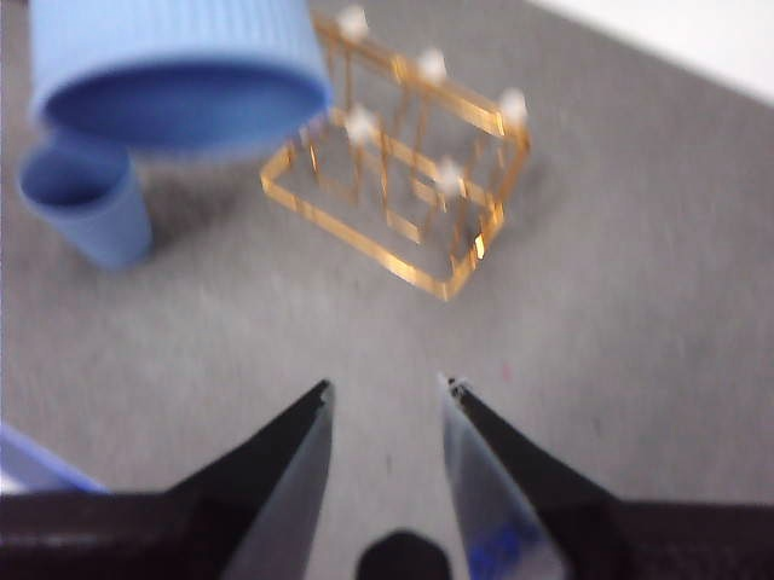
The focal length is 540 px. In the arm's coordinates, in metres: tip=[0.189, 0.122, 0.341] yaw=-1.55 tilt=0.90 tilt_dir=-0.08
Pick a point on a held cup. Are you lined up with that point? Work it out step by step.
Held cup: at (183, 73)
Spot straight below the gripper: (338, 533)
Error right in the image ≈ -0.093 m
Error up in the image ≈ 0.170 m
Image right, in the arm's axes = (cos(yaw), sin(yaw)) = (cos(-1.55), sin(-1.55)) = (0.021, -1.000)
Image up, in the arm's axes = (-sin(yaw), cos(yaw)) = (1.000, 0.021)
Move = error right × image right + error up × image up = -0.093 × (0.021, -1.000) + 0.170 × (1.000, 0.021) = (0.168, 0.097) m
New position = tip + move = (0.189, 0.122) + (0.168, 0.097) = (0.357, 0.219) m
Distance to move = √(0.168² + 0.097²) = 0.194 m
Lined up (within 0.02 m)? 0.194 ≥ 0.02, so no
